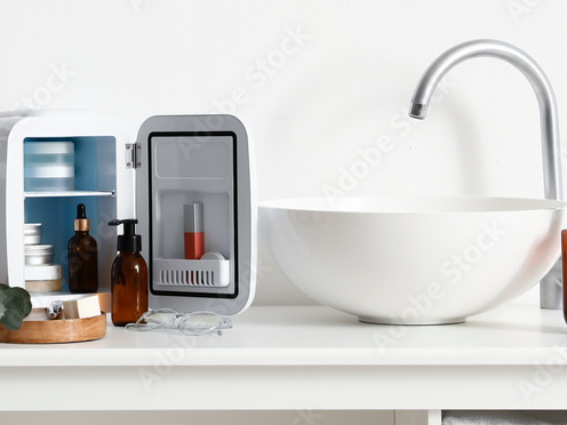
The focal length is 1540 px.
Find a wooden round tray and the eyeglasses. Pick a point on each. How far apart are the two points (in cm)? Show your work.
Wooden round tray: at (47, 330), depth ≈ 196.1 cm
Eyeglasses: at (182, 321), depth ≈ 205.7 cm
Difference in the image plane ≈ 17.6 cm
Depth difference = 205.7 - 196.1 = 9.6 cm
Distance = sqrt(difference in the image plane^2 + depth difference^2) = sqrt(17.6^2 + 9.6^2) = 20.0 cm
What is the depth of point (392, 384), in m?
1.934
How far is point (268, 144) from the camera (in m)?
2.322
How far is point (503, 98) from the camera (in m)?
2.311
